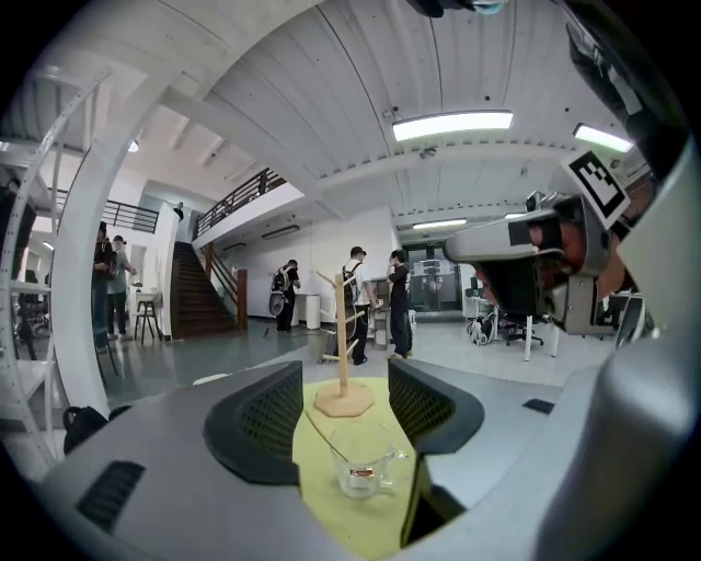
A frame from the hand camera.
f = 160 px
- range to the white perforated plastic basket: Not visible.
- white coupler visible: No.
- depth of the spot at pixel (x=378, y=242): 3.4 m.
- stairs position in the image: (x=205, y=294)
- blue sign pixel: Can't see any blue sign.
